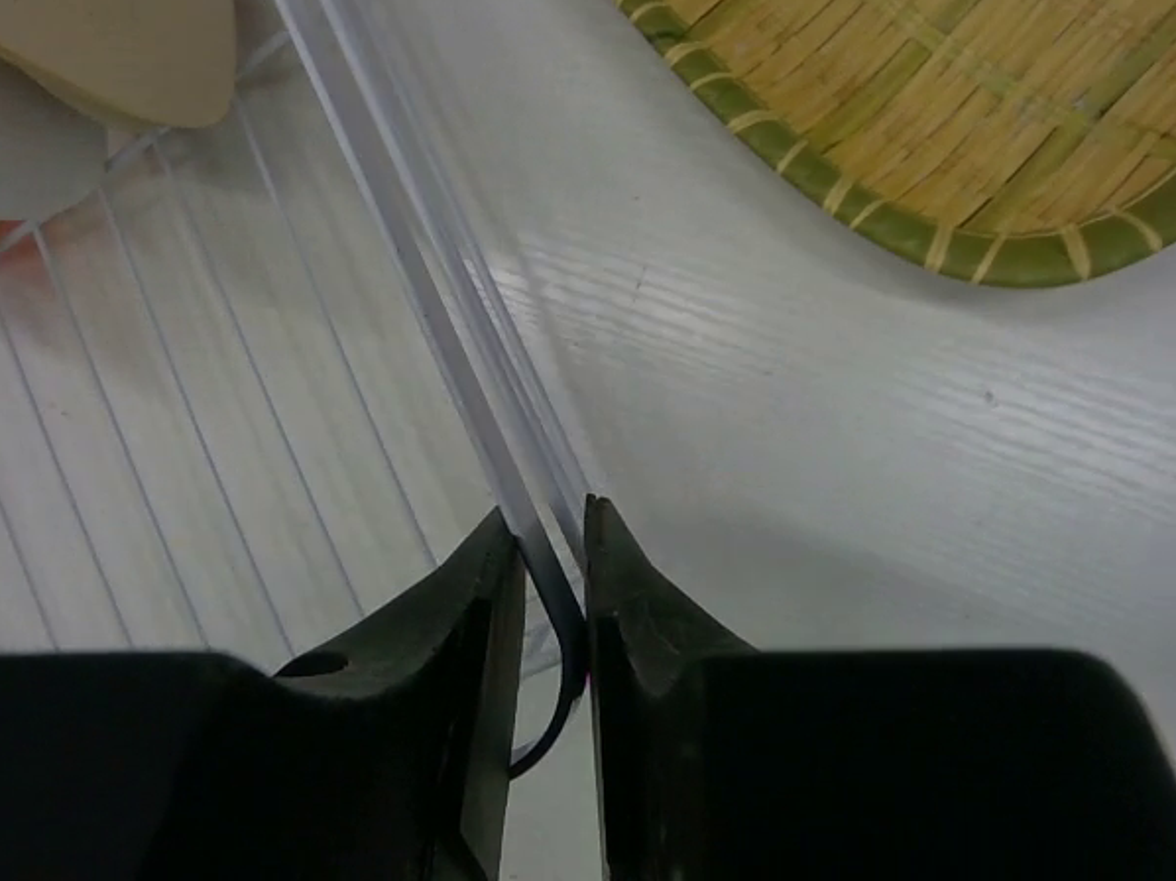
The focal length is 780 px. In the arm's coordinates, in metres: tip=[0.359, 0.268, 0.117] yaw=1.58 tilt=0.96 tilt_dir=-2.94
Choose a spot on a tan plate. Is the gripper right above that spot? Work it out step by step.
Tan plate: pixel (118, 24)
Spot straight below the gripper: (644, 496)
Gap right in the picture ≈ -0.116 m
Gap up in the picture ≈ 0.121 m
Picture right, in the arm's axes = (cos(yaw), sin(yaw)) = (cos(1.58), sin(1.58)) = (-0.009, 1.000)
Picture up, in the arm's axes = (-sin(yaw), cos(yaw)) = (-1.000, -0.009)
Move = gap right × picture right + gap up × picture up = -0.116 × (-0.009, 1.000) + 0.121 × (-1.000, -0.009) = (-0.120, -0.117) m
New position = tip + move = (0.359, 0.268) + (-0.120, -0.117) = (0.239, 0.151) m
Distance to move = √((-0.120)² + (-0.117)²) = 0.168 m
Lined up (within 0.02 m)? 0.168 ≥ 0.02, so no
